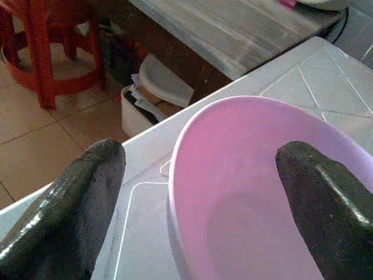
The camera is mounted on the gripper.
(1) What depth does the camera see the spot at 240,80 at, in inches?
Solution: 10.6 inches
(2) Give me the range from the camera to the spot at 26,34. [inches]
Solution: 30.5 inches
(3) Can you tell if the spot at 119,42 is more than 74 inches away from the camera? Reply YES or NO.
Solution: NO
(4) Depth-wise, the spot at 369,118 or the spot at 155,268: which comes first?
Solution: the spot at 155,268
